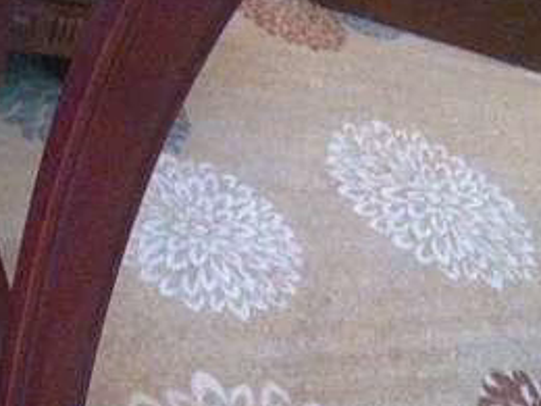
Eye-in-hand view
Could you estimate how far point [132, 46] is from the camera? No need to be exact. Looking through the camera, point [132, 46] is about 0.5 m away.
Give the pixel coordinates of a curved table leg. [132, 134]
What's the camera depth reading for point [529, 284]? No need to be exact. In this image, the depth of point [529, 284] is roughly 1.5 m.
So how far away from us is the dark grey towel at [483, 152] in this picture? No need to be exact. I can't tell, because I don't see any dark grey towel.
